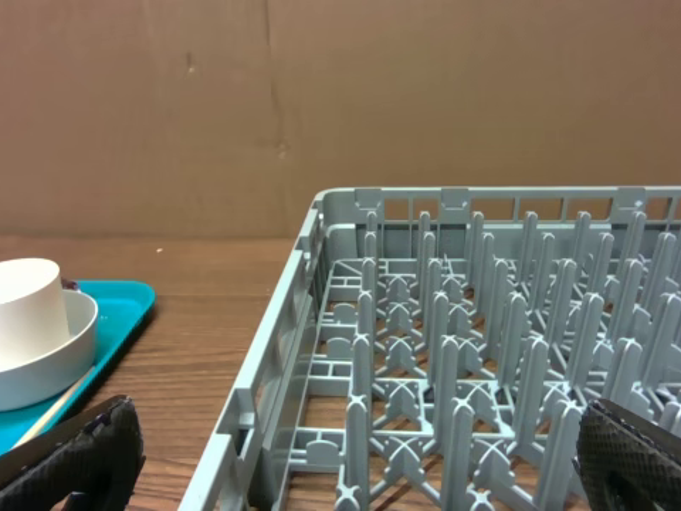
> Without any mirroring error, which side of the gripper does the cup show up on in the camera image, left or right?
left
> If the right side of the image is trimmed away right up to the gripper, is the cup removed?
no
